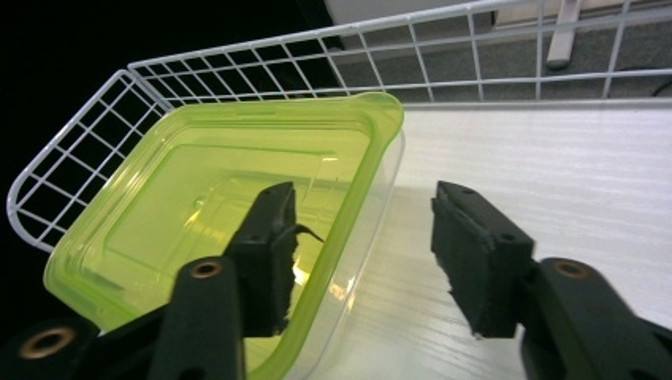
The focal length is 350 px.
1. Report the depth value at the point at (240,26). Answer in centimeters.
Somewhere near 128.1 centimeters.
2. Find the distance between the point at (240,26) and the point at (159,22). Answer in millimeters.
roughly 292 millimeters
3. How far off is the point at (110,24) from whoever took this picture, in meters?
That's 0.983 meters.
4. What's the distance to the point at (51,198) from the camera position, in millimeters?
That's 923 millimeters.
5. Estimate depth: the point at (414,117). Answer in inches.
Maybe 7.3 inches.
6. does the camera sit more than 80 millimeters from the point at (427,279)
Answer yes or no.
yes
